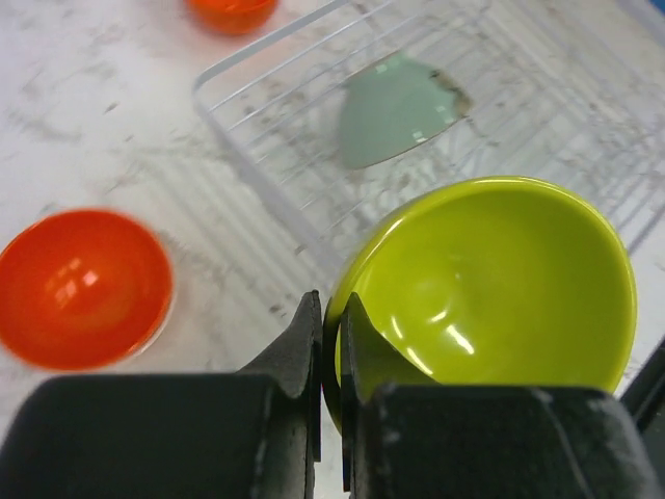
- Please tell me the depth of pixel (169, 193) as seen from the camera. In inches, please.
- 14.7 in
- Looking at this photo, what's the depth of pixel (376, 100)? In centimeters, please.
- 31.1 cm
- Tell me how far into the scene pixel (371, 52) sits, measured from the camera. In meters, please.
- 0.463 m
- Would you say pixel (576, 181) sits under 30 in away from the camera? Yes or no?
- Yes
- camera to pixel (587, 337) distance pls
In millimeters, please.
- 148 mm
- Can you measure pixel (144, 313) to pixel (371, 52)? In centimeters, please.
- 36.6 cm
